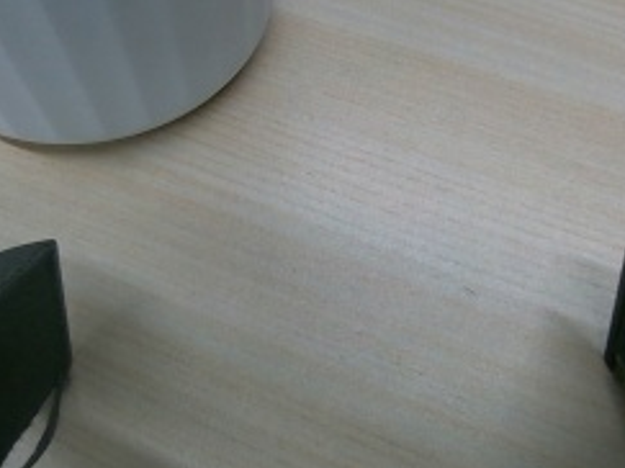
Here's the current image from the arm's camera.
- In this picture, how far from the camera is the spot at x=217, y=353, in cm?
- 10 centimeters.
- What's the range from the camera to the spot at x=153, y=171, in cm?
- 11 centimeters.
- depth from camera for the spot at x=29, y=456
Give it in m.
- 0.09 meters.
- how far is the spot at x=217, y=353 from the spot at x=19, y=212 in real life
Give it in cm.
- 5 centimeters.
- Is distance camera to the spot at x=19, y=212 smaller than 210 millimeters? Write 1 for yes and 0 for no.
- 1
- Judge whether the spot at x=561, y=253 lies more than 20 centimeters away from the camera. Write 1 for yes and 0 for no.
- 0
